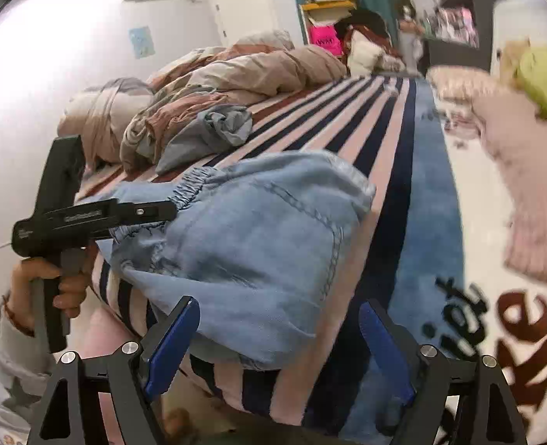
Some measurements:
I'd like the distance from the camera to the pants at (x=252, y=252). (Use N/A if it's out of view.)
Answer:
Close to 6.7 inches.
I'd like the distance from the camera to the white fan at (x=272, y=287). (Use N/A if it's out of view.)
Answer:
N/A
